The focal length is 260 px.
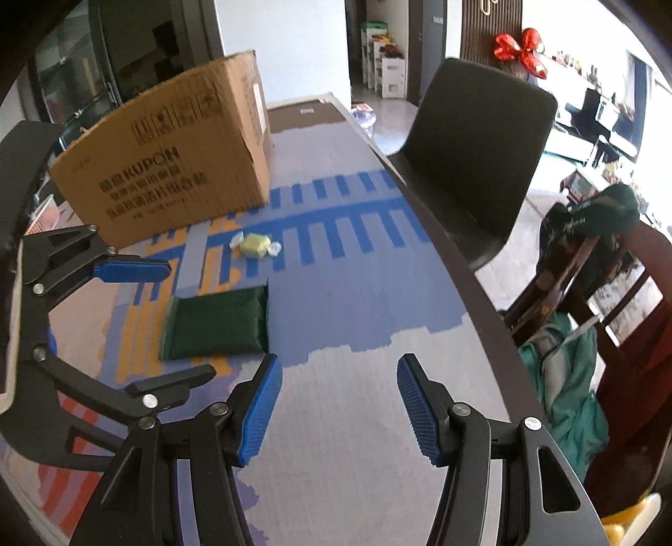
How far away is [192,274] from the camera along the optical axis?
0.199 metres

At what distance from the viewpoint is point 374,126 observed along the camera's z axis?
208.7 centimetres

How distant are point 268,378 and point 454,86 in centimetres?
71.4

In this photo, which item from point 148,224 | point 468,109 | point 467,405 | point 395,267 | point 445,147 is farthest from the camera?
point 445,147

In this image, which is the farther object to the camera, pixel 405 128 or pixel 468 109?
pixel 405 128

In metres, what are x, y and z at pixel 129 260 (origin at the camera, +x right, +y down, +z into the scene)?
(-0.137, -0.019, 0.126)

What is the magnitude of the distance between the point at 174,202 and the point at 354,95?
372.8cm

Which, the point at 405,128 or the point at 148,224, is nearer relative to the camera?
the point at 148,224

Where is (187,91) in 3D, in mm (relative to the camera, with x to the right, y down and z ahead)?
(-112, -145, 123)

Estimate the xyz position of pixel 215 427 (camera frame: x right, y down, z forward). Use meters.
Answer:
(-0.038, 0.043, 0.065)

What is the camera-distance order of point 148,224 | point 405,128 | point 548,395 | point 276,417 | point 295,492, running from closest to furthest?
point 295,492, point 276,417, point 148,224, point 548,395, point 405,128

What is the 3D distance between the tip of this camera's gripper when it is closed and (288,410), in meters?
0.046

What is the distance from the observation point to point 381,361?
0.151 m

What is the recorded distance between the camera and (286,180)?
26.6 centimetres

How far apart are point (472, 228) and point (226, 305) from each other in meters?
0.553

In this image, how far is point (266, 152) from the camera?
0.250m

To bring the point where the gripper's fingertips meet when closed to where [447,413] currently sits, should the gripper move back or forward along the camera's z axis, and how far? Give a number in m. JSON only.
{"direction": "back", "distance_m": 0.055}

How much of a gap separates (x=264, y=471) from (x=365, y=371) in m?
0.086

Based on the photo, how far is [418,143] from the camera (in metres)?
0.624

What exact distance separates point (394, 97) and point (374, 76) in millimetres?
489

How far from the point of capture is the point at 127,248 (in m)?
0.231

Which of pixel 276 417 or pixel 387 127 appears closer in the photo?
pixel 276 417

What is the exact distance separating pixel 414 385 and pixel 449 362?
67 millimetres

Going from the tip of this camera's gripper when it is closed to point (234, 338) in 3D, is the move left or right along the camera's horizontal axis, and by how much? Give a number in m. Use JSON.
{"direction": "left", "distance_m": 0.068}

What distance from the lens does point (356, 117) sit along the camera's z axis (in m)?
1.609

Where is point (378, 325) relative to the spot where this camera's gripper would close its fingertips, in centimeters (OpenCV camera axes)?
(2.4, -1.3, 3.5)

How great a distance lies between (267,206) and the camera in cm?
24.1
